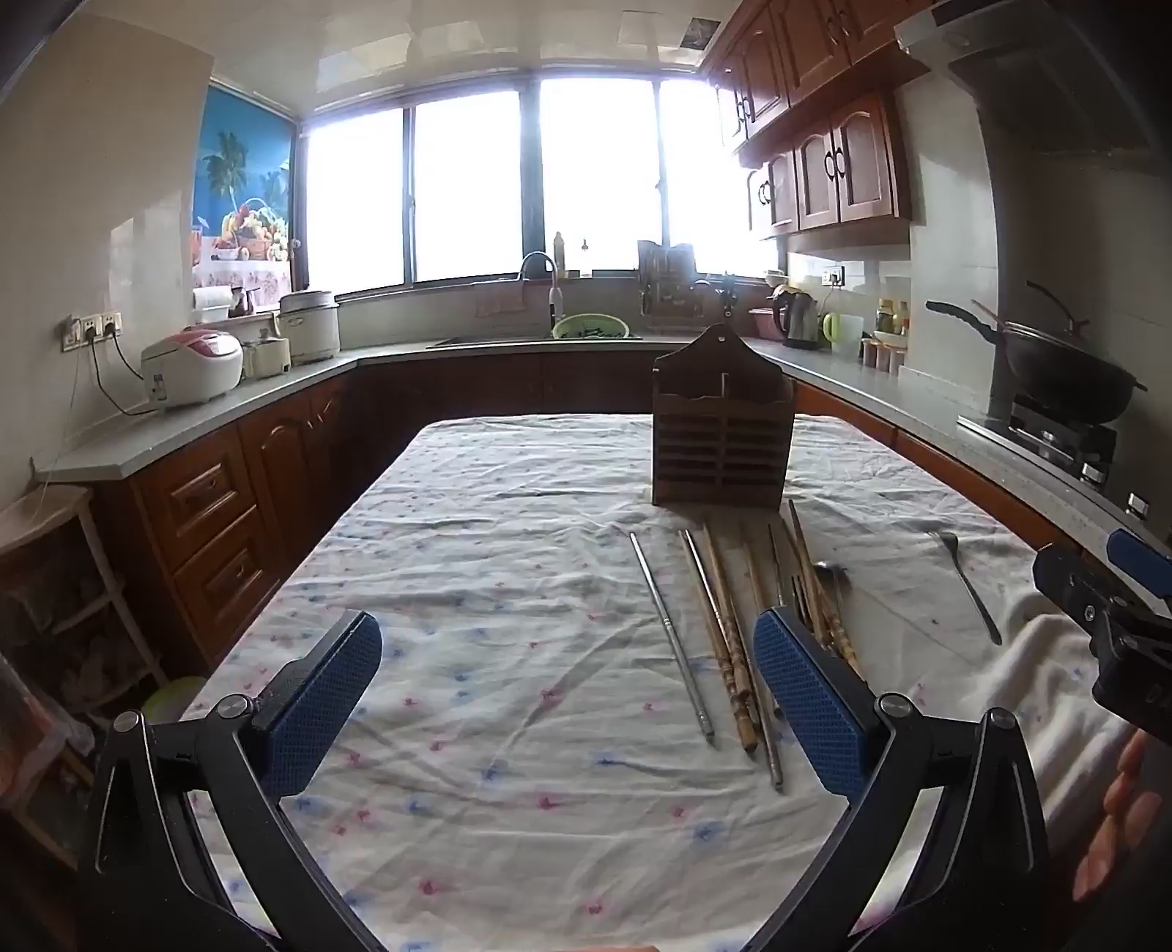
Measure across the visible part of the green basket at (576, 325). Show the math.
True span ≈ 30.3 cm
Edges: (553, 327), (627, 325)
Span in the image = √((627 - 553)² + (327 - 325)²) = 74 px
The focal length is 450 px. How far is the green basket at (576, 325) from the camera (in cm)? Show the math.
Depth = focal length · true span / span in the image = 450 · 30.3 / 74 = 184.3 cm
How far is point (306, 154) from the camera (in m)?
1.772
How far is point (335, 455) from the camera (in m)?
1.435
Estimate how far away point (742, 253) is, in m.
2.021
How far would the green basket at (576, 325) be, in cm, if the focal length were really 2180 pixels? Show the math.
Depth = focal length · true span / span in the image = 2180 · 30.3 / 74 = 892.6 cm
